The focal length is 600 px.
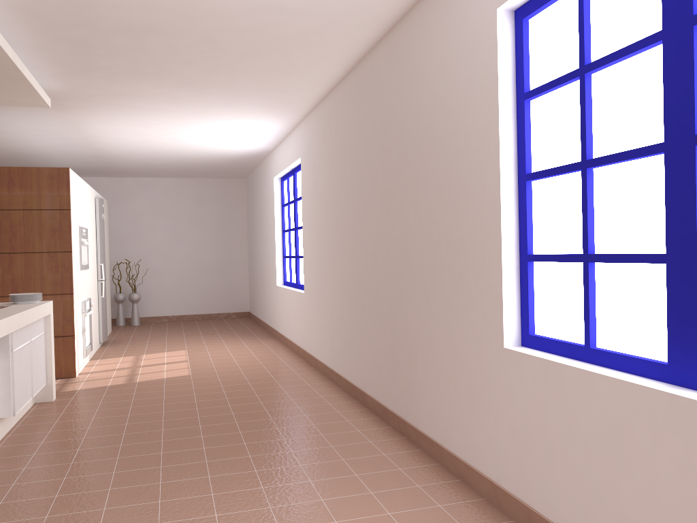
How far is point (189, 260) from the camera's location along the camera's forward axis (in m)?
10.6

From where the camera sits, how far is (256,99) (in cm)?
534

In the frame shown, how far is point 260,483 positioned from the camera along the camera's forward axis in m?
2.99

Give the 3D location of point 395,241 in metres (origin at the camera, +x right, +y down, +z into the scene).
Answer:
(0.29, -0.13, 3.77)

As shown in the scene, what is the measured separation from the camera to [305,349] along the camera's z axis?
21.1 ft

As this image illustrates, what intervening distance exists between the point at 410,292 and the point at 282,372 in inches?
102

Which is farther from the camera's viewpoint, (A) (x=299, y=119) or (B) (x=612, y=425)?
(A) (x=299, y=119)

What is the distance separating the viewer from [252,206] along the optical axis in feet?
33.1

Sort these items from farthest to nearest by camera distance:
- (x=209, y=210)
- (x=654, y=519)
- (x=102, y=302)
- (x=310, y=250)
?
(x=209, y=210), (x=102, y=302), (x=310, y=250), (x=654, y=519)

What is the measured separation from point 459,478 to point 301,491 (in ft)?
2.57

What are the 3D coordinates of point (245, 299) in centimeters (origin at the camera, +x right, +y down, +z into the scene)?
(-186, 69, 1089)

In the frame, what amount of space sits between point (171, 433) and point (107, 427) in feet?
1.67

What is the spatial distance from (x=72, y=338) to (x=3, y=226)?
3.96 feet

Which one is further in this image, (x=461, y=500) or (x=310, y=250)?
(x=310, y=250)

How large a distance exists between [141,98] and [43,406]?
2.64m

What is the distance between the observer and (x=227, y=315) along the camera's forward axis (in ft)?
35.4

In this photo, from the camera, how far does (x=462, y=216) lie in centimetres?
290

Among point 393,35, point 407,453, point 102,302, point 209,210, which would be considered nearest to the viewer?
point 407,453

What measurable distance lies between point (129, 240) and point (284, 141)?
442 centimetres

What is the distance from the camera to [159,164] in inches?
352

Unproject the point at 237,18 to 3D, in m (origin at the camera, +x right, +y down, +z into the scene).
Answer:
(-0.64, -1.40, 3.48)

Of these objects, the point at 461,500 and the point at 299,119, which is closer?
the point at 461,500

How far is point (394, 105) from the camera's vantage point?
372 centimetres
